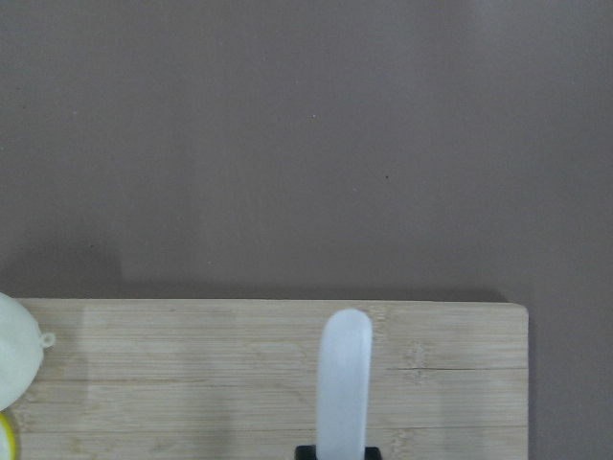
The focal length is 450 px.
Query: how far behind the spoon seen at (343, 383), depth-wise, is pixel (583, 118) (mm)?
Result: That's about 121mm.
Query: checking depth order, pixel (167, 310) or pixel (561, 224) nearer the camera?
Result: The nearer one is pixel (167, 310).
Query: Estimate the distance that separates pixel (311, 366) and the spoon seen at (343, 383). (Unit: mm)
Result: 87mm or so.
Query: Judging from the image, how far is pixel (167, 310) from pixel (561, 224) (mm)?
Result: I'd say 228mm.
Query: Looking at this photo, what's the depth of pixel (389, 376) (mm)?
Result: The camera is 233mm from pixel (389, 376).
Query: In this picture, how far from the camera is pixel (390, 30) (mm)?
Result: Somewhere near 257mm.
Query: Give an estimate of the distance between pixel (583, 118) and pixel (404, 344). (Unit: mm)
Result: It comes to 174mm.
